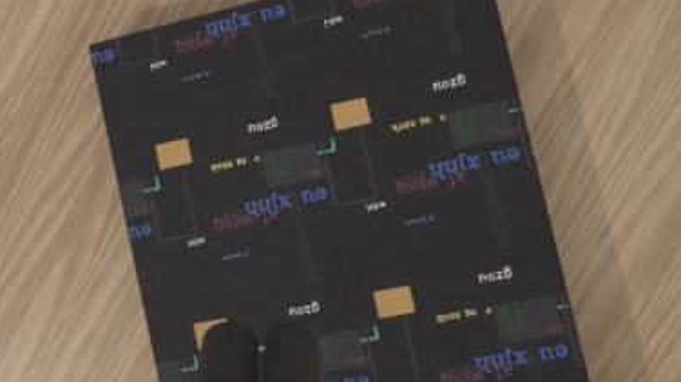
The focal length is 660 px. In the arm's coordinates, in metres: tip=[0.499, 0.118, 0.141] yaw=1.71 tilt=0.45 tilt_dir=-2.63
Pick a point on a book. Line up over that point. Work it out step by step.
Book: at (366, 238)
Spot straight below the gripper: (320, 241)
Error right in the picture ≈ 0.017 m
Error up in the picture ≈ 0.002 m
Picture right, in the arm's axes = (cos(yaw), sin(yaw)) = (cos(1.71), sin(1.71)) = (-0.139, 0.990)
Picture up, in the arm's axes = (-sin(yaw), cos(yaw)) = (-0.990, -0.139)
Move = error right × picture right + error up × picture up = 0.017 × (-0.139, 0.990) + 0.002 × (-0.990, -0.139) = (-0.004, 0.017) m
Goal = tip + move = (0.499, 0.118) + (-0.004, 0.017) = (0.495, 0.135) m
Length of the move = √((-0.004)² + 0.017²) = 0.017 m
Already lined up (within 0.02 m)? 0.017 < 0.02, so yes
